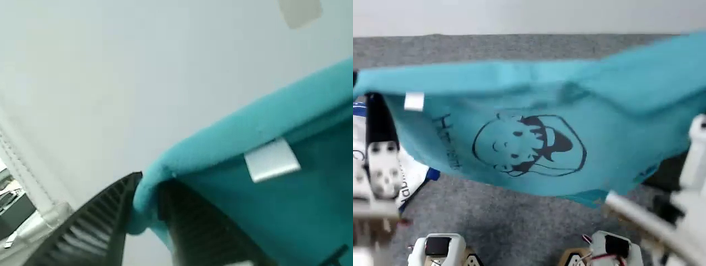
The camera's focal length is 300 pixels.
Q: What distance separates the spot at [97, 170] from the camera (centimetres)?
A: Roughly 49.3 cm
Q: How far from the camera would you say the spot at [221, 33] is (centimetres)?
A: Roughly 47.5 cm
Q: Q: distance between the spot at [151, 86] and the spot at [258, 32] (centimetres)?
A: Roughly 18.7 cm
